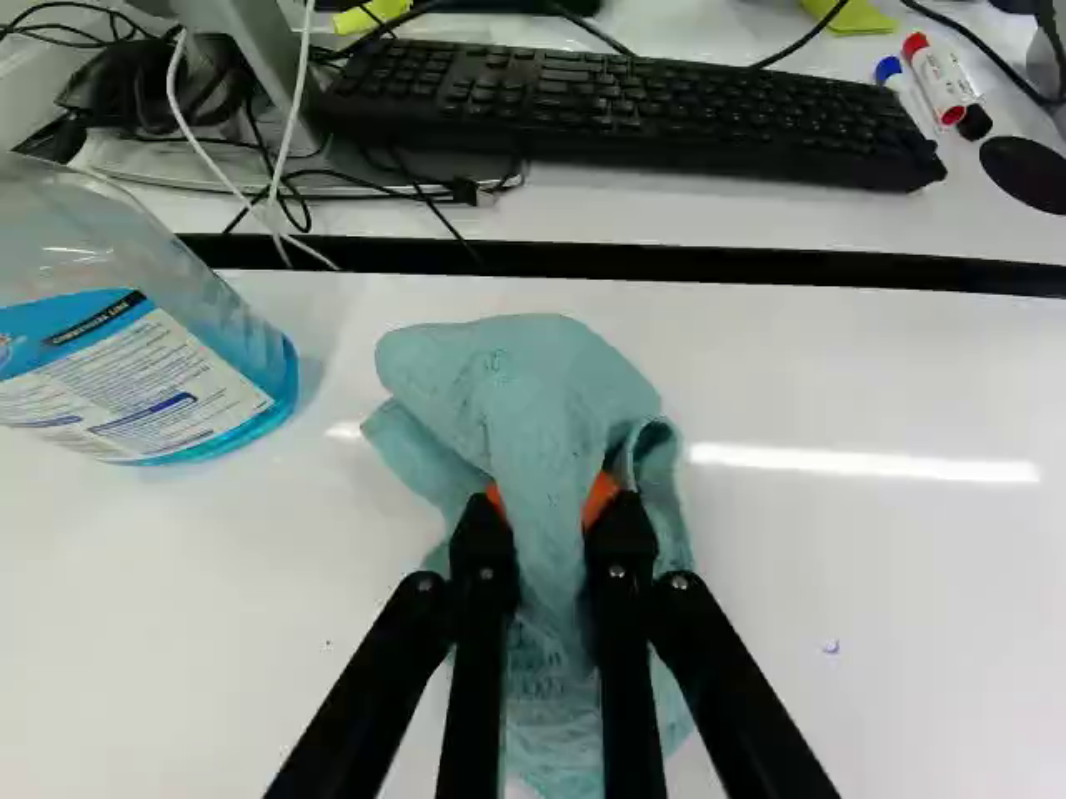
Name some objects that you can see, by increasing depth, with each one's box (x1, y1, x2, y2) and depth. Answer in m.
monitor stand: [73, 0, 513, 198], 0.226 m
black cable: [355, 143, 525, 196], 0.276 m
black keyboard: [316, 38, 946, 191], 0.283 m
red marker: [901, 32, 976, 127], 0.326 m

